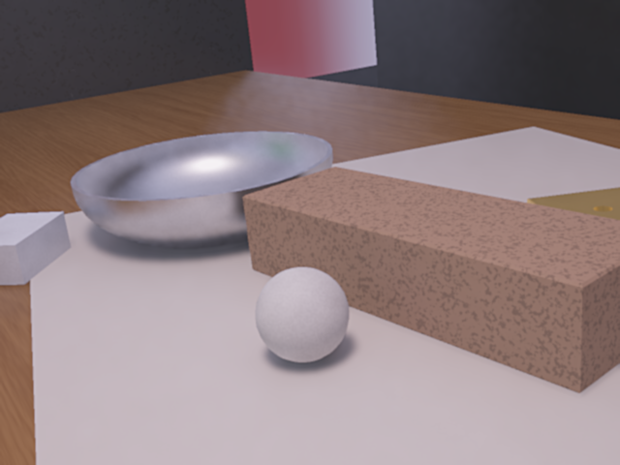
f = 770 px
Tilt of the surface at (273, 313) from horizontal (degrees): 64
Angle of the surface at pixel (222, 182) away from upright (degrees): 56
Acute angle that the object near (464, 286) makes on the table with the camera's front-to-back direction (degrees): 39
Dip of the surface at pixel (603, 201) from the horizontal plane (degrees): 1
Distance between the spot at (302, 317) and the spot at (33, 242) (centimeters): 17.4
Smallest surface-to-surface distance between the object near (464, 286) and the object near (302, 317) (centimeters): 2.0
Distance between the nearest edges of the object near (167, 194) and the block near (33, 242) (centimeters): 0.9
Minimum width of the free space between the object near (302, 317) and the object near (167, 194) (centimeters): 8.1
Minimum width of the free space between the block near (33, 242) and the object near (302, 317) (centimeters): 14.2
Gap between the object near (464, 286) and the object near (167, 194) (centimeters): 0.5
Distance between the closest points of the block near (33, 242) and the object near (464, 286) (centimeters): 10.4
